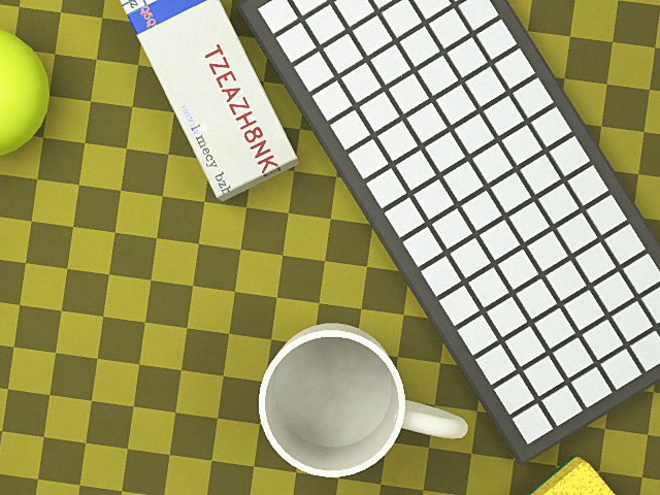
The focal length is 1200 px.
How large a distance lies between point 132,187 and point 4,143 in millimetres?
78

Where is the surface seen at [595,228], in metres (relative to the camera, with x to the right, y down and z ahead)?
(0.146, -0.011, 0.666)

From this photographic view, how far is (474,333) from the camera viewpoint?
662mm

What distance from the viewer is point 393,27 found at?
0.67 m

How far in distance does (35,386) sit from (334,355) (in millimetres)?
171

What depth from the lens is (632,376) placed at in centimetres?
66.1

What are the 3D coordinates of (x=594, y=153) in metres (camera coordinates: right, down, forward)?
(0.146, -0.052, 0.667)

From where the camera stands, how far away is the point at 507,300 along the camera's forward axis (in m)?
0.66

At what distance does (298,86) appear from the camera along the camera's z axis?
0.67 meters

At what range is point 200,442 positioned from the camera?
0.68m

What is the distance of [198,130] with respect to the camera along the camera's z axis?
647 mm

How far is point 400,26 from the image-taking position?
0.67 metres

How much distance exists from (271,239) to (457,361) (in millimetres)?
124

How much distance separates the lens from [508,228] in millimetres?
663

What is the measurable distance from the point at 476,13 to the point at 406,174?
0.10 meters

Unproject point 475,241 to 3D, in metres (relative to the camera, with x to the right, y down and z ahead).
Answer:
(0.080, -0.003, 0.663)

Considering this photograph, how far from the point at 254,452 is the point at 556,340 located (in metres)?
0.18

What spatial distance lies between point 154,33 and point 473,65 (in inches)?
6.92
